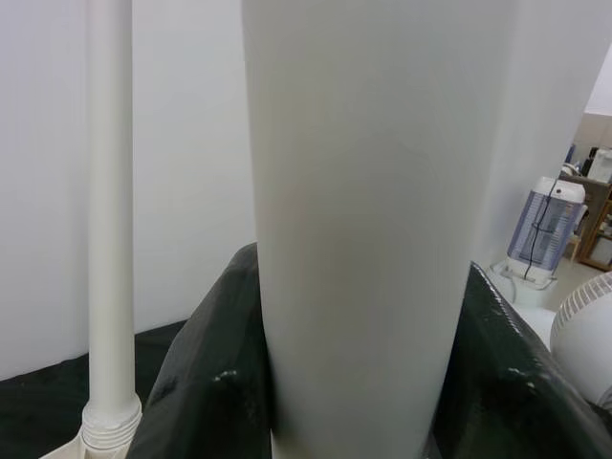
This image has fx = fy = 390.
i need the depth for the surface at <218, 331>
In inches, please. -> It's roughly 2.3 in from the lens.
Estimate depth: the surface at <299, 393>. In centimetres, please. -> Approximately 6.1 cm.
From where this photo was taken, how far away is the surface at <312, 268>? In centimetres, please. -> I'd estimate 5.5 cm.
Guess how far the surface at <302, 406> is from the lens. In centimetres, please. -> Roughly 6.1 cm from the viewpoint.
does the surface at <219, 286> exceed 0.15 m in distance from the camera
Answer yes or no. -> no
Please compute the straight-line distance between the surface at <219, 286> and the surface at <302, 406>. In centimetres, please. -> My estimate is 2.5 cm.
